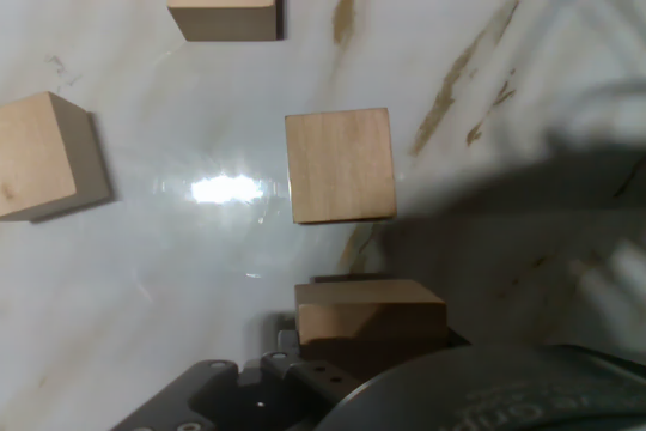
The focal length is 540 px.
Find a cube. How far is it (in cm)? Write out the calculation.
Pixel: (211, 19)
Edges: (175, 20), (276, 20)
Span in pixels = 276 - 175 = 101 px
Actual span ~ 5.0 cm
Distance = focal length * actual span / span in pixels = 540 * 5.0 / 101 = 26.7 cm
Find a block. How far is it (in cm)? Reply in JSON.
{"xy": [32, 162], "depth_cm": 25.1}
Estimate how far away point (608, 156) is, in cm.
29.1
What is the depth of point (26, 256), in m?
0.301
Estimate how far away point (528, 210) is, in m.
0.293
